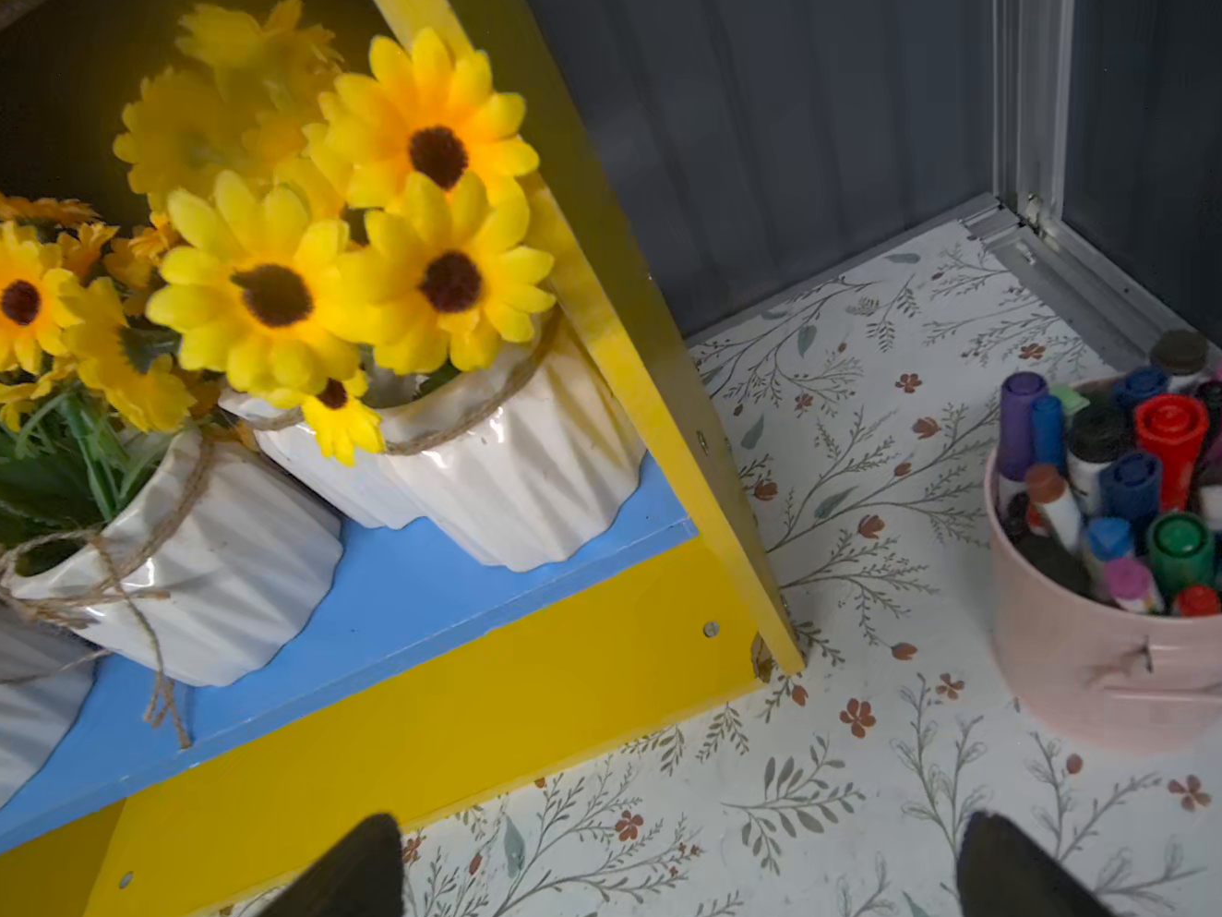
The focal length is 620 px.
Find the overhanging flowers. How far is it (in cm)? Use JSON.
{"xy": [265, 290], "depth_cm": 12.1}
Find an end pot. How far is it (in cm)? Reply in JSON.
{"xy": [507, 473], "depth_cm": 20.6}
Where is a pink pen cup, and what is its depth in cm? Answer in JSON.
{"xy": [1158, 647], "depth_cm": 18.7}
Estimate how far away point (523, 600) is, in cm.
24.3
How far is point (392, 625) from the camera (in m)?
0.26
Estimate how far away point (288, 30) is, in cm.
18.3
